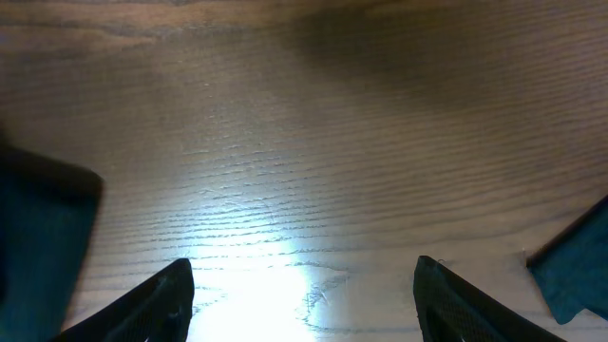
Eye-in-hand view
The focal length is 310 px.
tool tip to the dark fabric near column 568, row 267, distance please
24.3 cm from the fingertips.
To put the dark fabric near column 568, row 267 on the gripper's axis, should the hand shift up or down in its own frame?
The gripper should go down.
